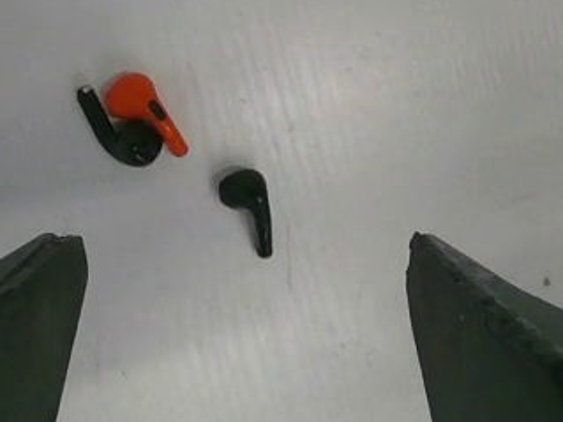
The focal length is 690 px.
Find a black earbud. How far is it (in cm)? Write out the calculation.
Pixel: (131, 143)
Opposite edges: (84, 112), (156, 156)
Apparent size = sqrt((156 - 84)^2 + (156 - 112)^2) = 84 px
Real size ≈ 2.7 cm
Depth = focal length * real size / apparent size = 690 * 2.7 / 84 = 22.2 cm
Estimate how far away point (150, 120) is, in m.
0.222
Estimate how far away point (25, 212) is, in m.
0.225
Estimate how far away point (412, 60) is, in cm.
24.9
